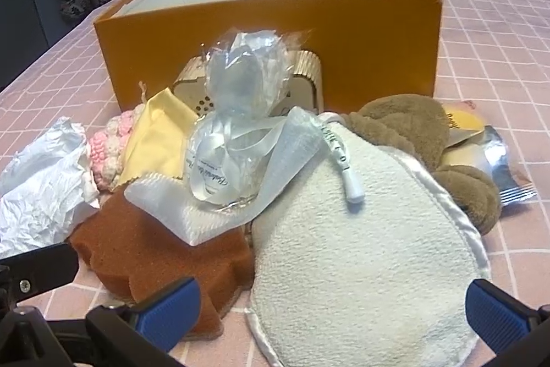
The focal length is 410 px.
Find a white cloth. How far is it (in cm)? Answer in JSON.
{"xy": [361, 290], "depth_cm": 19.0}
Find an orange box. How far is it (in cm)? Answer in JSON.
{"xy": [367, 7], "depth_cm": 27.9}
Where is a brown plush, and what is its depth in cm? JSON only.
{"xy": [135, 255], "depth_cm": 21.5}
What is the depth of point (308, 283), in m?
0.20
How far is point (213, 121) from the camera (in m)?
0.24
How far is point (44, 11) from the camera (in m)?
2.04
